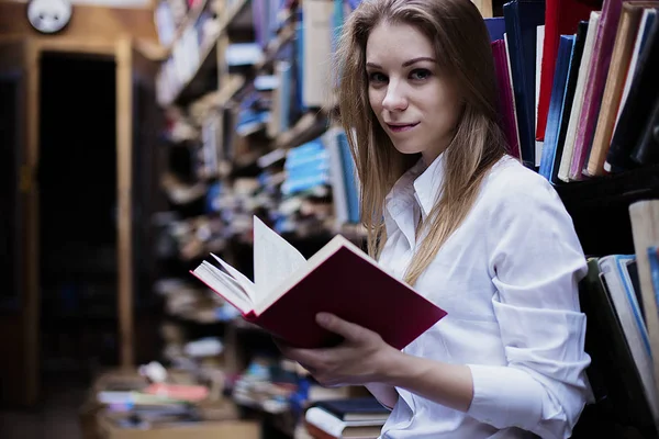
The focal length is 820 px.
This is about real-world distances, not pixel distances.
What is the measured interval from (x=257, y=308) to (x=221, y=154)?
326cm

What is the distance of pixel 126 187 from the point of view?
16.9 ft

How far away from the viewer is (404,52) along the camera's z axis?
1157 millimetres

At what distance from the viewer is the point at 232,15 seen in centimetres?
364

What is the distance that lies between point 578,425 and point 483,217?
0.40m

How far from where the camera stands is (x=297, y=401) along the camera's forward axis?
8.70 feet

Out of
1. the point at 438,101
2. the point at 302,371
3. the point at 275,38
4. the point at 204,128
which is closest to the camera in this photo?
the point at 438,101

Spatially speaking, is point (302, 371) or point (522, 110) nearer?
point (522, 110)

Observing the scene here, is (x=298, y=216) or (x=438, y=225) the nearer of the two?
(x=438, y=225)

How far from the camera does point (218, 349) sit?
172 inches

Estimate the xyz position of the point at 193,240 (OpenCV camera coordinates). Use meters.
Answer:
(-0.80, 0.13, 4.82)

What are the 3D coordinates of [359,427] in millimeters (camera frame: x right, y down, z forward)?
(59, 408, 1602)

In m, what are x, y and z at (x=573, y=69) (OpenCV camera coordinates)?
(0.35, -0.21, 1.15)

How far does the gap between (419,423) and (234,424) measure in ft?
6.34

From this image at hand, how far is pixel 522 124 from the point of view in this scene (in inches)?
51.0

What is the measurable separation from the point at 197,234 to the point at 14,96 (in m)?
1.58

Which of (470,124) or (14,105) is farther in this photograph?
(14,105)

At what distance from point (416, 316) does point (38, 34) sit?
509 centimetres

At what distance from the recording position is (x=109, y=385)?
12.2 feet

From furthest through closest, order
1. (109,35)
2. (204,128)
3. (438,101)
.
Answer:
(109,35) > (204,128) > (438,101)

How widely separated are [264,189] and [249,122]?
0.34 meters

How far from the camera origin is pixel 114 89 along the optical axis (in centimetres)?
793

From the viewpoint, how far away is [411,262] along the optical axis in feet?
3.75
